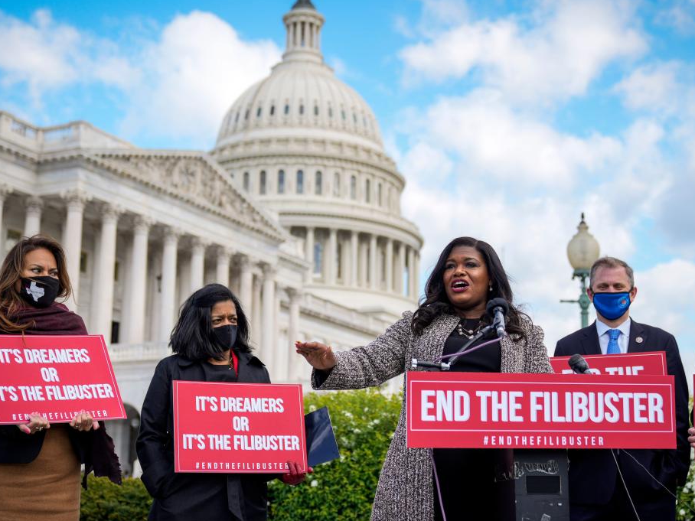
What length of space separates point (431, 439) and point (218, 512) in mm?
1778

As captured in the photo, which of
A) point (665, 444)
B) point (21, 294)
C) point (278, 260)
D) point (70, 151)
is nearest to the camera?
point (665, 444)

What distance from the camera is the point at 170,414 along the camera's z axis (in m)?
6.33

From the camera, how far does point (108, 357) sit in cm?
664

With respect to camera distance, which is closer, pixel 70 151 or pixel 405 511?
pixel 405 511

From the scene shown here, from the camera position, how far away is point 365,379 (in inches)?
227

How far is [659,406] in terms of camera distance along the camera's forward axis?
5.35 meters

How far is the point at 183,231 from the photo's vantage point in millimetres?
51137

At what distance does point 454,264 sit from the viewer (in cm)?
592

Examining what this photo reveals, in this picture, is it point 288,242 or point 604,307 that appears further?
point 288,242

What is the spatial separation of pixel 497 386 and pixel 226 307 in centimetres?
216

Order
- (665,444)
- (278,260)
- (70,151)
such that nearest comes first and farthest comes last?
(665,444) → (70,151) → (278,260)

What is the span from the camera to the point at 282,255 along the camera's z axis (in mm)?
62498

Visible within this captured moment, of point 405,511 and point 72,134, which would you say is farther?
point 72,134

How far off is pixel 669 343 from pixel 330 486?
515 centimetres

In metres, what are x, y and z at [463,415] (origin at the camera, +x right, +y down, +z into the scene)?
(0.58, 0.78, 5.07)

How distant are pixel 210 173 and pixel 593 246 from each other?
3966 cm

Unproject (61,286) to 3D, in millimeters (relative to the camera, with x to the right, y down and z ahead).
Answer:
(-1812, 165, 6457)

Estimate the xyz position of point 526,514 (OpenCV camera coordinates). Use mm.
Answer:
(861, 1225, 4845)

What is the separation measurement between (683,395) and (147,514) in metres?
6.48

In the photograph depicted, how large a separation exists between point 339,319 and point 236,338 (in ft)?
225

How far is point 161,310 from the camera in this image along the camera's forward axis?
51.0 m

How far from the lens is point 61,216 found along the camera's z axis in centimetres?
4720
